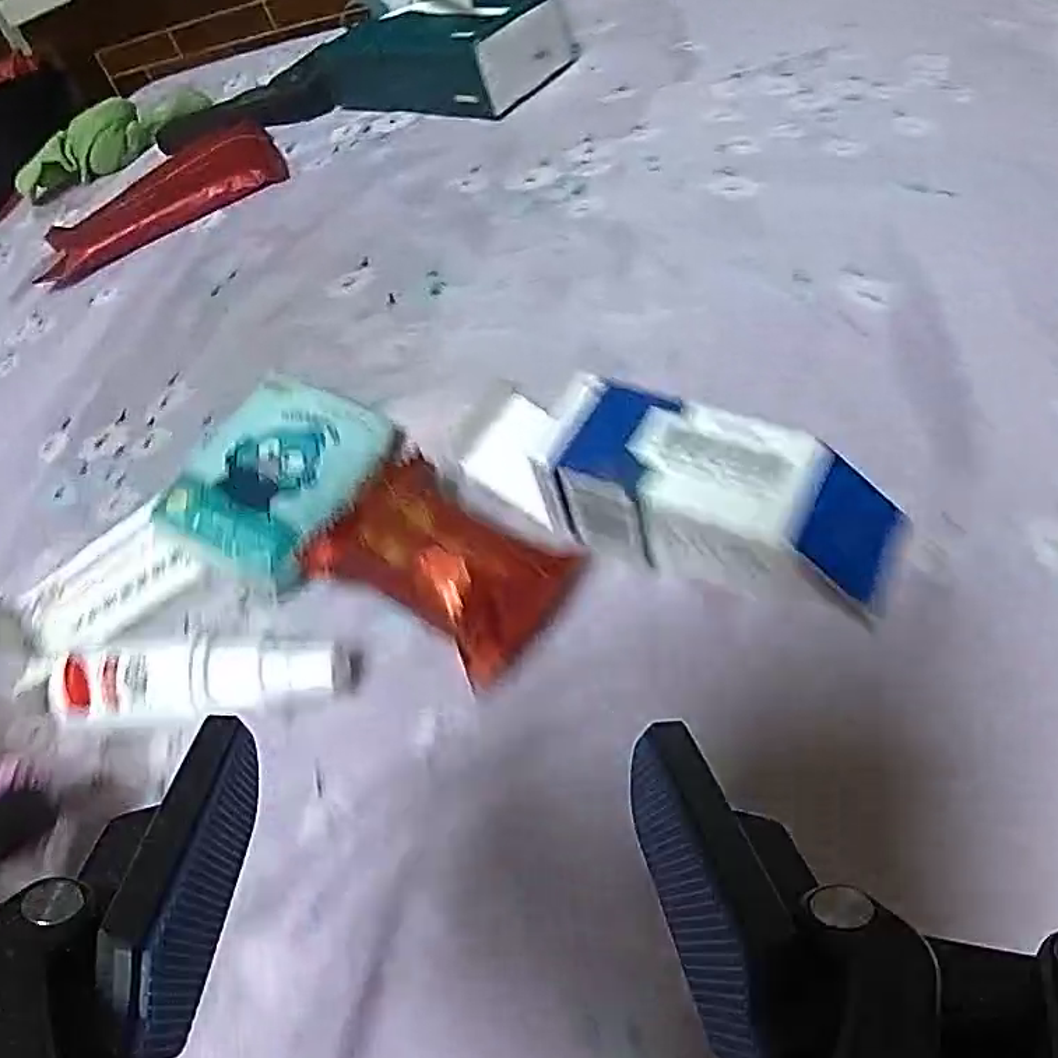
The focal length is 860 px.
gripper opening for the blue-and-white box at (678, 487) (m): 0.044
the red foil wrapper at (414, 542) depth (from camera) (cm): 23.8
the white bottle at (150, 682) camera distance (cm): 23.9
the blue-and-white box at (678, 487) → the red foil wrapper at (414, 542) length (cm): 7.4
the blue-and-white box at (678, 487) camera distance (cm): 21.3
